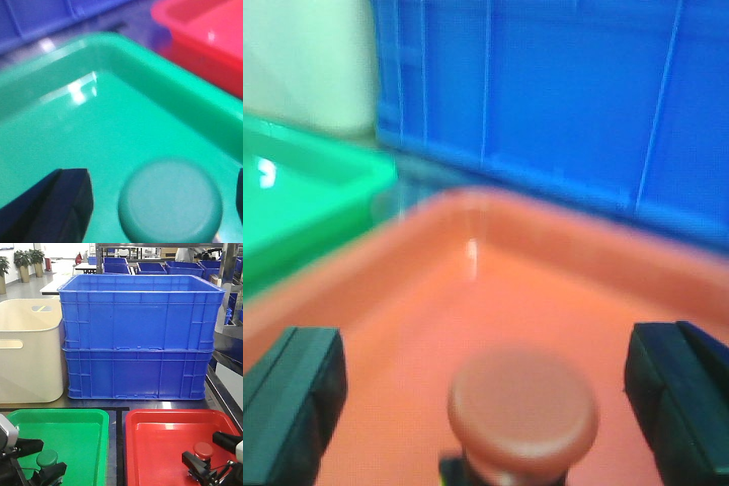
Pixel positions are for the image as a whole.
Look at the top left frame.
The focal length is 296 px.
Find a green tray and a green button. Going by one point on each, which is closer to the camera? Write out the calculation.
Green tray: at (51, 131), depth: about 24.6 cm
Green button: at (170, 206), depth: about 11.1 cm
Comparison: 11.1 < 24.6
Closer to the camera: green button
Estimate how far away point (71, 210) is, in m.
0.088
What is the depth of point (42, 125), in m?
0.252
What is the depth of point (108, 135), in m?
0.240
